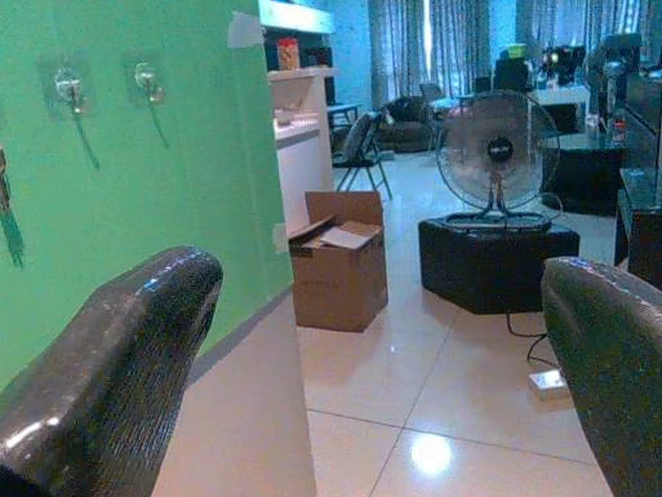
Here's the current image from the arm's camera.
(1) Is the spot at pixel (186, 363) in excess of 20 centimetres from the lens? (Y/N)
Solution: N.
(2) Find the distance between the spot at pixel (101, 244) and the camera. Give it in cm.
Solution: 46.9 centimetres.
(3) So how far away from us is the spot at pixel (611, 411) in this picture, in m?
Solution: 0.080 metres.
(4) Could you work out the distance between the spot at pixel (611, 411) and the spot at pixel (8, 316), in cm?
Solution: 42.7 centimetres.
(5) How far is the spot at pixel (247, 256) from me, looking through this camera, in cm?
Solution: 67.9 centimetres.
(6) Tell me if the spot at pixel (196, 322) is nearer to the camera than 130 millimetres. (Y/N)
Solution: Y.
